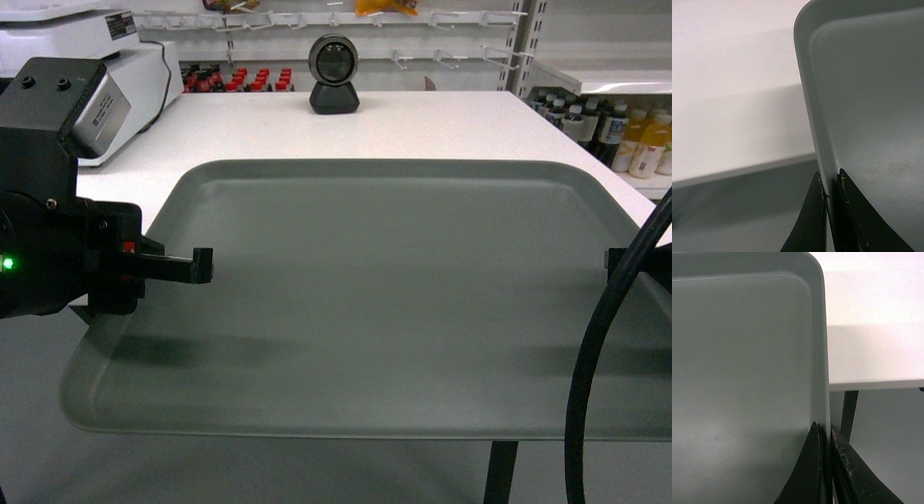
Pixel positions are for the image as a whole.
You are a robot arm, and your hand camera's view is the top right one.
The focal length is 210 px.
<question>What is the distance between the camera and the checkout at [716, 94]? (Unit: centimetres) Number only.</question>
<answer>25.2</answer>
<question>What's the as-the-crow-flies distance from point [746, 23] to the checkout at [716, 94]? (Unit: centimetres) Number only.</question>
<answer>12.5</answer>
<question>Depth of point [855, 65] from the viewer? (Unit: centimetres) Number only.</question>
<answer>13.3</answer>
